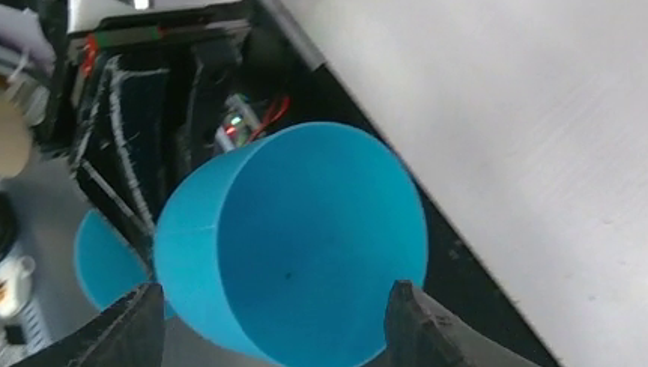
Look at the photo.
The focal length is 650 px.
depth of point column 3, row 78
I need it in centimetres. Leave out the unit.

82

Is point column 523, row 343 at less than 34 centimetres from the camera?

no

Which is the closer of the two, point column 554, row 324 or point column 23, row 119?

point column 554, row 324

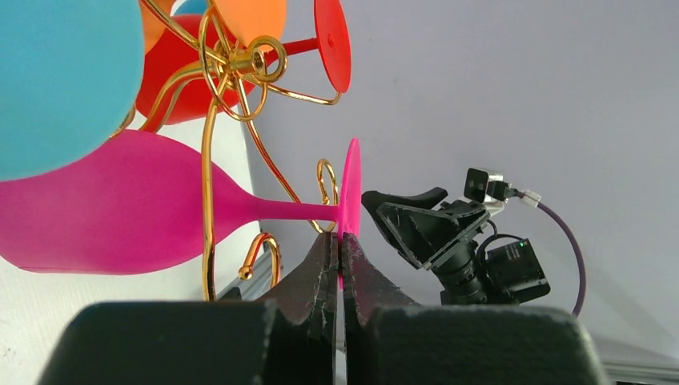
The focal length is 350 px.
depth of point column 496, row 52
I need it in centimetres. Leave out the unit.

64

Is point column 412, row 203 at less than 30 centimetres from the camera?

no

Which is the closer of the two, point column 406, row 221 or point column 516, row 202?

point column 406, row 221

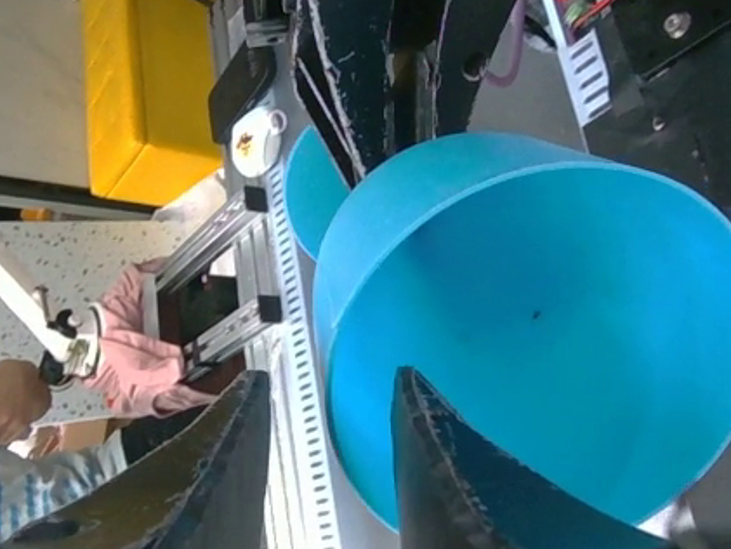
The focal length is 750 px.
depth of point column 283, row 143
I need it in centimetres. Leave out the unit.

79

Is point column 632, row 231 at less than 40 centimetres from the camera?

yes

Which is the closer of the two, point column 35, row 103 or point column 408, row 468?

point column 408, row 468

